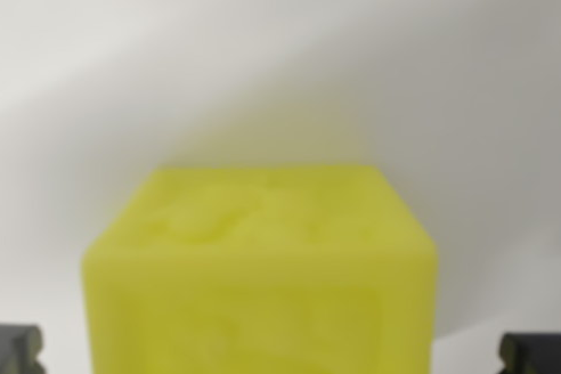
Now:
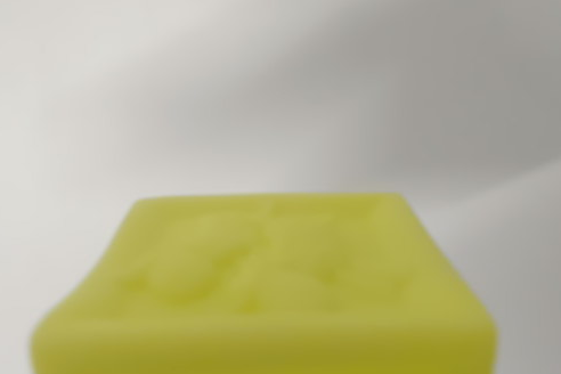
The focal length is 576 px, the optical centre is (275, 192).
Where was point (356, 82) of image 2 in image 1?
[399, 114]
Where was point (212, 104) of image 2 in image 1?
[175, 147]
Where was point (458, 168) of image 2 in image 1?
[554, 243]
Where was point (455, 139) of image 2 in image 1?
[551, 200]
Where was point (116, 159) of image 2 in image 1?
[28, 230]
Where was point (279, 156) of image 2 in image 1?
hidden
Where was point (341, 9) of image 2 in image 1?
out of view
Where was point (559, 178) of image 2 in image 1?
out of view
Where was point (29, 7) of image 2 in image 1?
out of view
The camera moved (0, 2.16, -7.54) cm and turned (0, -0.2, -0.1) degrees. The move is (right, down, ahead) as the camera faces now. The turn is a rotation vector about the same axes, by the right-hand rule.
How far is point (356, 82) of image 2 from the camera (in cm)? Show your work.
Match in image 1: (399, 114)
Lens distortion: small
With the camera's turn undone = (399, 114) rotated by (0, 0.2, 0.1) degrees = (401, 114)
Disparity in x = 401 - 356 = 45 px
Pixels from centre = 401 - 275 = 126 px
Depth = (focal length · move right - pixels from centre · move ahead) / disparity = (576 · 0 - 126 · (-7.54)) / 45 = (0 - (-950.04)) / 45 = 950.04 / 45 = 21.1 cm
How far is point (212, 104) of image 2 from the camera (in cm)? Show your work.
Match in image 1: (175, 147)
Lens distortion: small
With the camera's turn undone = (175, 147) rotated by (0, 0.2, 0.1) degrees = (177, 147)
Disparity in y = 147 - 104 = 43 px
Pixels from centre = 147 - 192 = -45 px
Depth = (focal length · move down - pixels from centre · move ahead) / disparity = (576 · 2.16 - (-45) · (-7.54)) / 43 = (1244.16 - 339.3) / 43 = 904.86 / 43 = 21.0 cm
